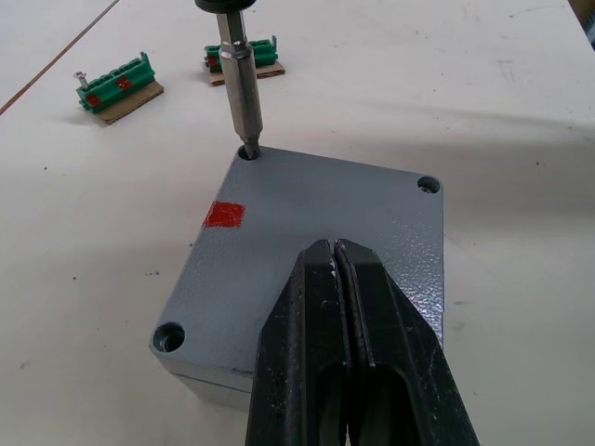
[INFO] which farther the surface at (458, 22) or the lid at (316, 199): the surface at (458, 22)
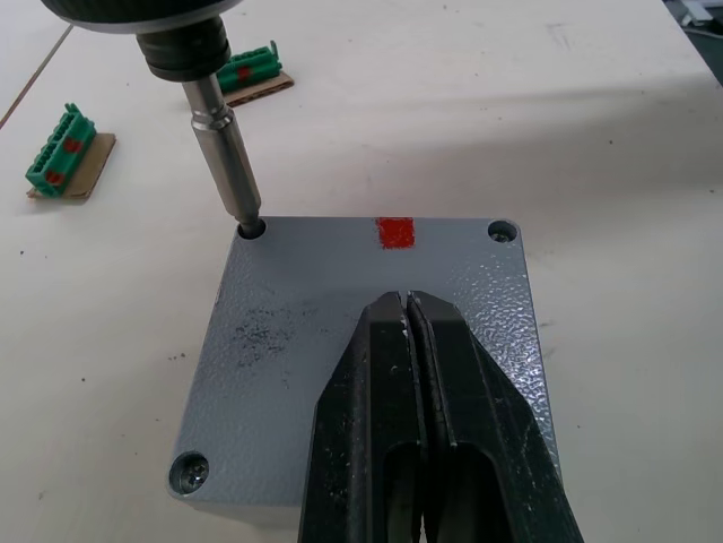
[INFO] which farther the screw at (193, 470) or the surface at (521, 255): the surface at (521, 255)
